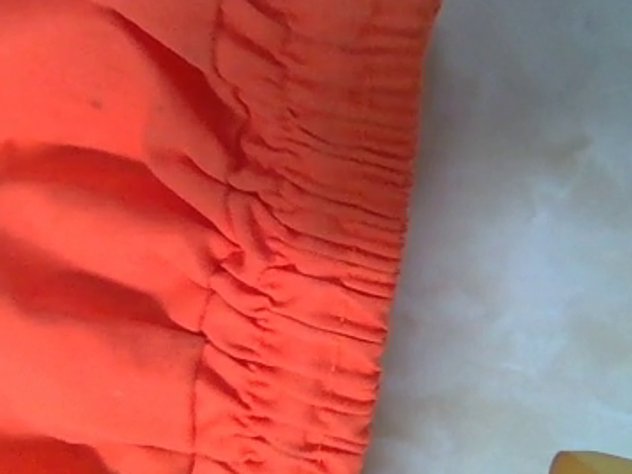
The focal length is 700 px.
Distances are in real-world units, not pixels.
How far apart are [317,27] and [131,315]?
0.080m

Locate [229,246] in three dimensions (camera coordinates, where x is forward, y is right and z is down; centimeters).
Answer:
(16.1, -2.0, 0.2)

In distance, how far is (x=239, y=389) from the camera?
0.160 metres

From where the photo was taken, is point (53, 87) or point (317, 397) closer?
point (317, 397)

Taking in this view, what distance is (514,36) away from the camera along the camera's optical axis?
0.182 meters

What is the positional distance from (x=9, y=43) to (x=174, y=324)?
8.8 cm

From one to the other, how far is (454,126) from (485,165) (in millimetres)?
13

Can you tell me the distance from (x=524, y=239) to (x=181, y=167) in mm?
87

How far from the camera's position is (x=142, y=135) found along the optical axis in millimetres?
162

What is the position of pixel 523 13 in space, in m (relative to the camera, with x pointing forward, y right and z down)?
(0.181, 0.052, -0.056)

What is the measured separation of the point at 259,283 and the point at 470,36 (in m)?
0.086

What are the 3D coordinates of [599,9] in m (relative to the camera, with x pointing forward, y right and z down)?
(0.176, 0.068, -0.055)

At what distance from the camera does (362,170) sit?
0.147m

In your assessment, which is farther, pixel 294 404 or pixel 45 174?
pixel 45 174

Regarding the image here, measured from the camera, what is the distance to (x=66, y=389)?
16.5 cm

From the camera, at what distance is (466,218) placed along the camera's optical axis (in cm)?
18.5

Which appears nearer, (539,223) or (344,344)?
(344,344)

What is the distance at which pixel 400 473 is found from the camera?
0.190 m

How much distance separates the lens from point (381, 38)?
144 mm

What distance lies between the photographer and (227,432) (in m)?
0.162

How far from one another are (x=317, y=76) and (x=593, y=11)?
0.249 ft
